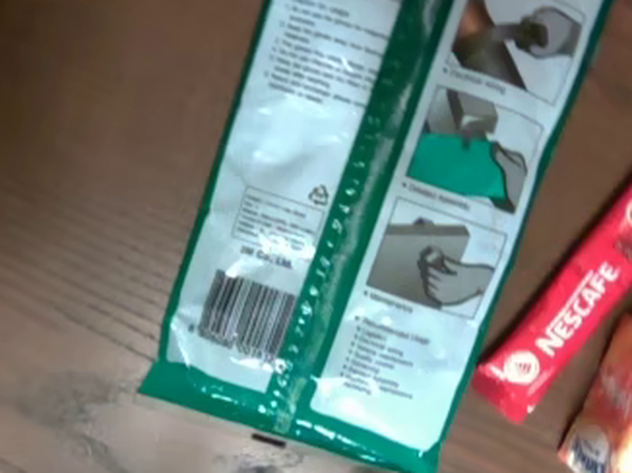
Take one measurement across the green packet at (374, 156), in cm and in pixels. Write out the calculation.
Physical size ~ 12.9 cm
Edge pixels: (232, 111), (528, 205)
Apparent size = sqrt((528 - 232)**2 + (205 - 111)**2) = 311 px
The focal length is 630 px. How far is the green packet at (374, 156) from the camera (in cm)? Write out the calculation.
Depth = focal length * physical size / apparent size = 630 * 12.9 / 311 = 26.1 cm
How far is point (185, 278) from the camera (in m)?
0.272
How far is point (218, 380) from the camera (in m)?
0.275
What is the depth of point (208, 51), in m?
0.267
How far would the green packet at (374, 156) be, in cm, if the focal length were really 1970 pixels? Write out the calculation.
Depth = focal length * physical size / apparent size = 1970 * 12.9 / 311 = 81.7 cm
